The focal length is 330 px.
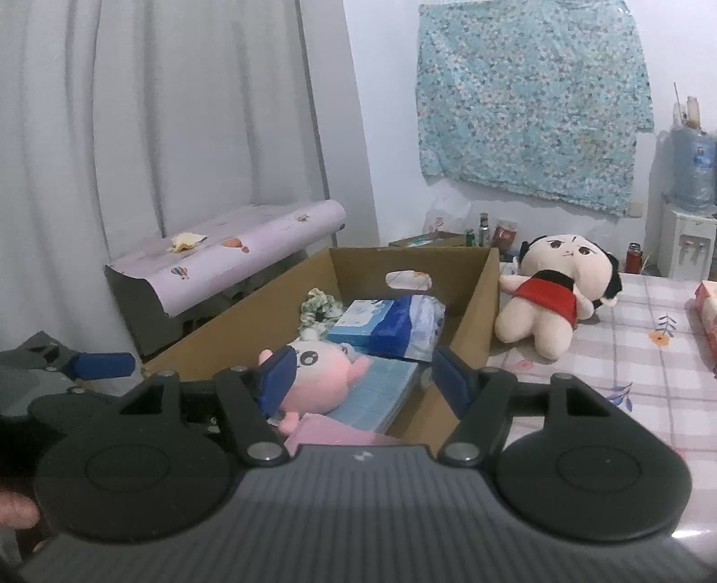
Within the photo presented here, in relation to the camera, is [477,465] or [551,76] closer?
[477,465]

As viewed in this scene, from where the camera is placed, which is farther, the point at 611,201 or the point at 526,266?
the point at 611,201

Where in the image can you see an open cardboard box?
[475,310]

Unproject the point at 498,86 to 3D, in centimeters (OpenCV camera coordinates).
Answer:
(69.9, -108.4, 139.4)

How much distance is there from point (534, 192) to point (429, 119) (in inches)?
26.91

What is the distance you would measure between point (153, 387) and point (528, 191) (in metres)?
1.800

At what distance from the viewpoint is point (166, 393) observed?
74 mm

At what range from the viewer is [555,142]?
4.518ft

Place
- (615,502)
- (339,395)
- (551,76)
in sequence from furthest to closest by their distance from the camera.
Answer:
(551,76), (339,395), (615,502)

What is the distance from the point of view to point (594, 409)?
0.070m

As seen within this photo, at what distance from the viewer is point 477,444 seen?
6.1 cm

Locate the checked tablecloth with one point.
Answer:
(650, 359)

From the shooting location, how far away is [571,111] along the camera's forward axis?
1.278m

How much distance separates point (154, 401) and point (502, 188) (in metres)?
1.793

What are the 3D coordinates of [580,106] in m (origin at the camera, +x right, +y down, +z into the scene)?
(1.107, -0.968, 1.243)

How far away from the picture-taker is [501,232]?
1655mm

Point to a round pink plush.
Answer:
(323, 377)

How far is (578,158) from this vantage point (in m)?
1.351

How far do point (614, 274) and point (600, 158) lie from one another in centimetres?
140.4

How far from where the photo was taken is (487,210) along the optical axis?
5.418 feet
